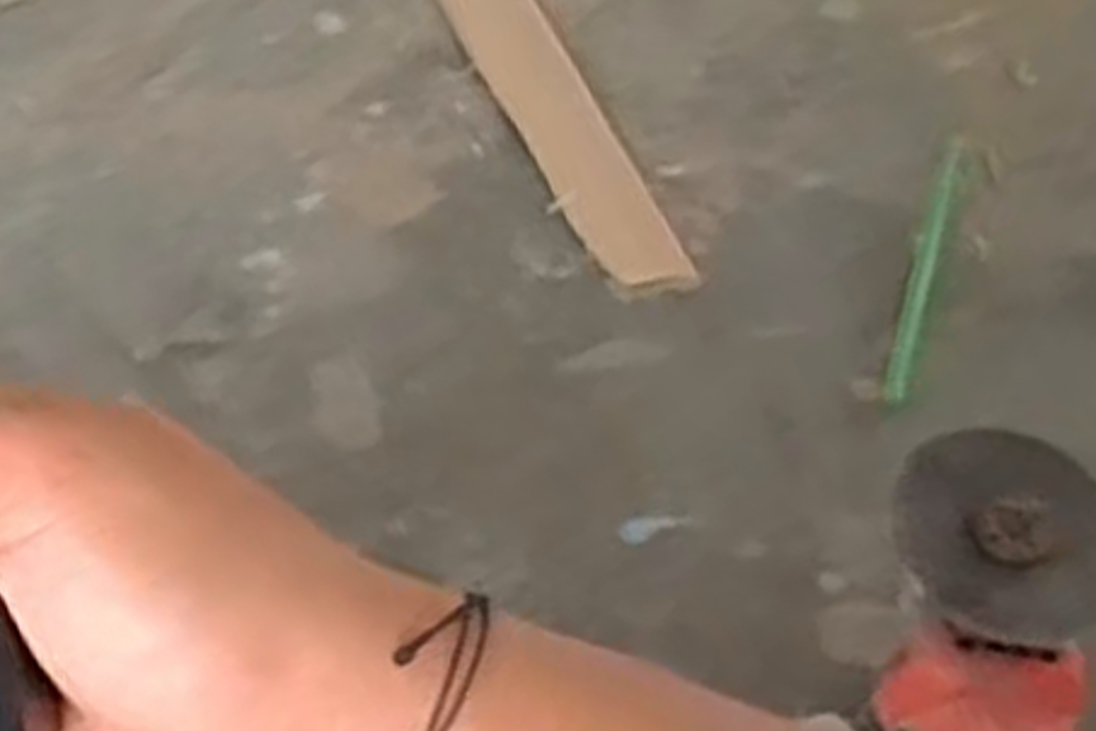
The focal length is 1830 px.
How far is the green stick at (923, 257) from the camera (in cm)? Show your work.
Edge pixels: (958, 140), (891, 408)
Real size: about 13.2 cm
Size in the image = sqrt((958 - 891)^2 + (408 - 140)^2) = 276 px
Distance from the camera = focal length * real size / size in the image = 1830 * 13.2 / 276 = 87.5 cm
